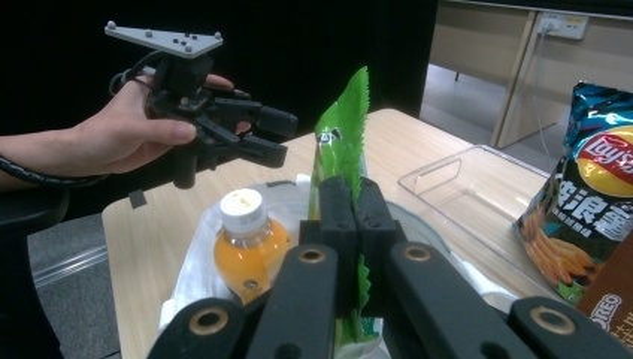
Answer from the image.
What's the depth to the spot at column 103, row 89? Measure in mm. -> 1031 mm
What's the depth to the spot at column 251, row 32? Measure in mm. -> 1227 mm
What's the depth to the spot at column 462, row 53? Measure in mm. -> 1662 mm
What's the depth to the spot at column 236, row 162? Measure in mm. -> 575 mm
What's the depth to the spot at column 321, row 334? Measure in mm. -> 50 mm
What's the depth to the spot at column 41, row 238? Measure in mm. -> 1272 mm
